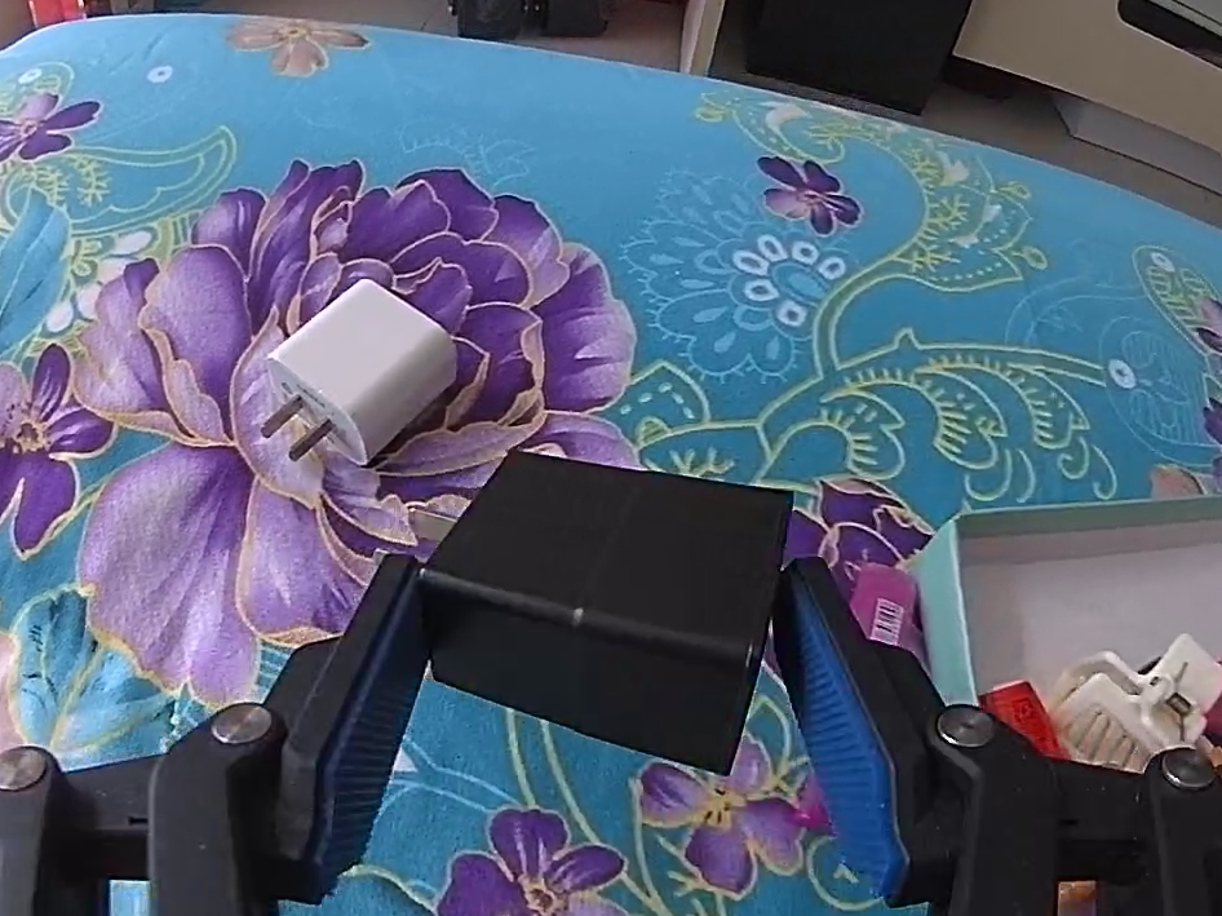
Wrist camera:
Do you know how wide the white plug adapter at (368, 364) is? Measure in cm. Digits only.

5.0

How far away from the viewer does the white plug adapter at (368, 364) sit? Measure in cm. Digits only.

22.2

